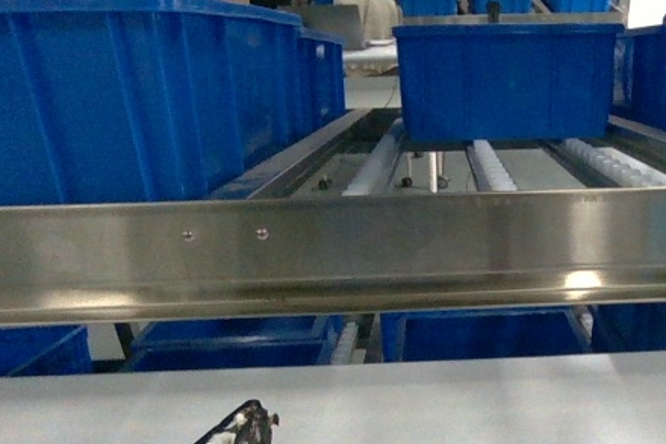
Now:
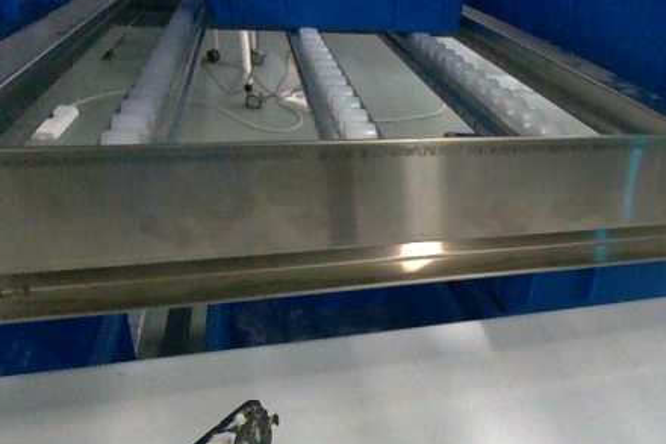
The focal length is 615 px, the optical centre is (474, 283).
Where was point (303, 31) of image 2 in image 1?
[477, 142]
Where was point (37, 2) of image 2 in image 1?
[296, 131]
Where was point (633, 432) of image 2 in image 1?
out of view
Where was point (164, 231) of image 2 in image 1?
[372, 254]
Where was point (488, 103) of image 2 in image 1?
[618, 180]
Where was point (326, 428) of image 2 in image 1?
[474, 417]
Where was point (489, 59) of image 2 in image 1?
[629, 156]
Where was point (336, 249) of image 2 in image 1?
[491, 275]
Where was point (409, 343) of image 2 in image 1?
[546, 365]
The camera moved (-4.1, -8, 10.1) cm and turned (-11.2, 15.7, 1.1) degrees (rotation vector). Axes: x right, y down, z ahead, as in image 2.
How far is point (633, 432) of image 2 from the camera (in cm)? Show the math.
In image 1: out of view, so can't triangulate
Depth by eye ~ 42.9 cm
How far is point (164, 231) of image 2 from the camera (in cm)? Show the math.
In image 1: (372, 254)
Lens distortion: small
Corrected for the turn = (372, 254) rotated by (11.2, -15.7, -1.1) degrees = (177, 126)
Shift in y = 126 - 231 = -105 px
Pixels from centre = 126 - 283 = -157 px
Depth = (focal length * move down - pixels from centre * move ahead) / shift = (615 * (-8) - (-157) * 10.1) / (-105) = (-4920 - (-1585.7)) / (-105) = -3334.3 / (-105) = 31.8 cm
